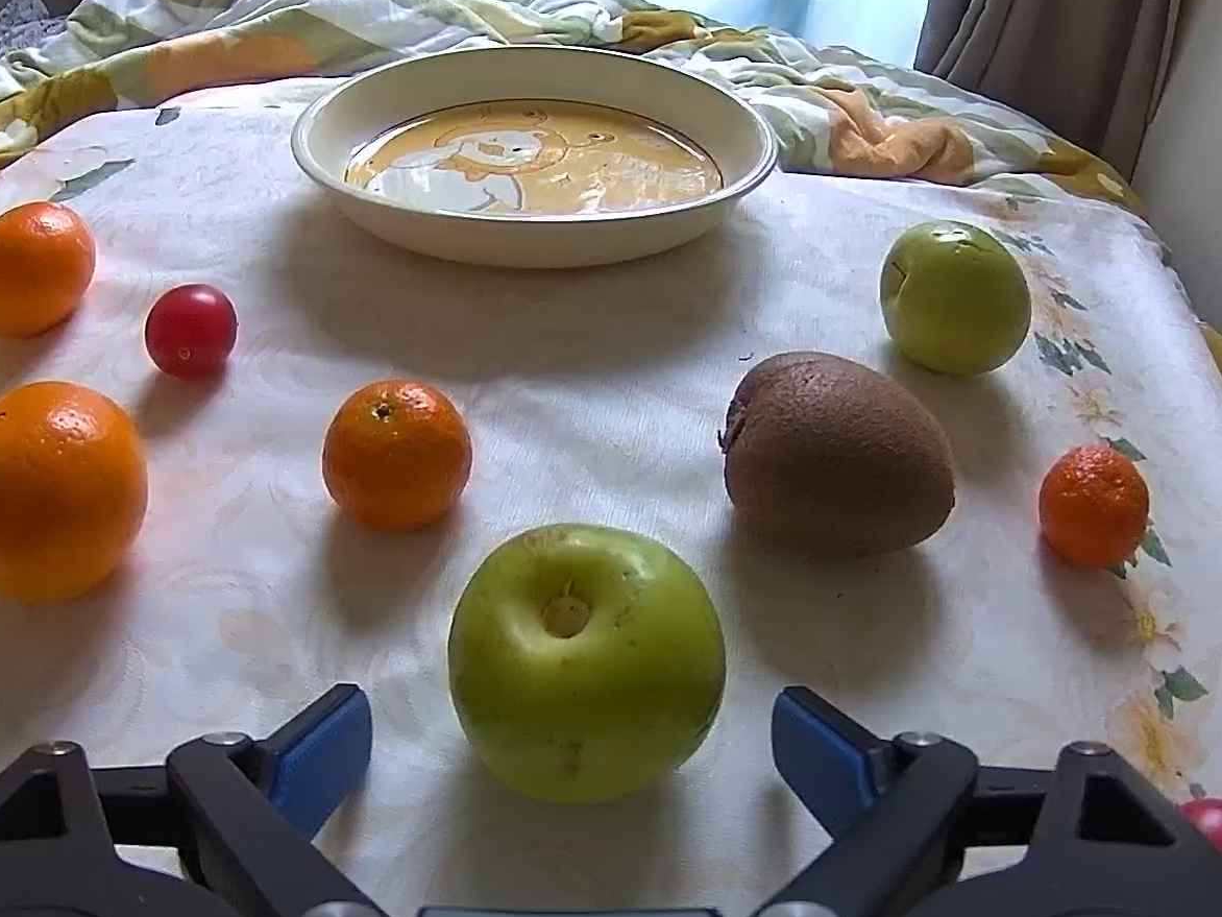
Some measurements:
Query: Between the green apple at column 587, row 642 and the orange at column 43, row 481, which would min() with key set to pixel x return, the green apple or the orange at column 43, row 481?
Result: the orange
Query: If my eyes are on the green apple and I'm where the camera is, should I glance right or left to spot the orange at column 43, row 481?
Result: left
